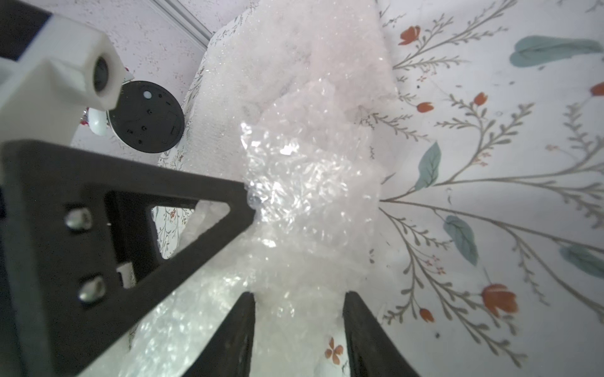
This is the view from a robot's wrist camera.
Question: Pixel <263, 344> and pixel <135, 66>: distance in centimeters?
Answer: 62.5 cm.

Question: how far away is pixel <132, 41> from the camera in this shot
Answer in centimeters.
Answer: 48.0 cm.

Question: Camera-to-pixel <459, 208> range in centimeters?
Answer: 11.1 cm.

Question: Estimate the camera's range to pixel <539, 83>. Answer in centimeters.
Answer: 10.7 cm.

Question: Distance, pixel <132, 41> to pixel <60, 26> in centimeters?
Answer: 53.7 cm.

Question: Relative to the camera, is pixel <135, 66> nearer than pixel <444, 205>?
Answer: No.

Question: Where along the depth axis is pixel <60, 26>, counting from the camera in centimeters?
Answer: 9.0 cm.

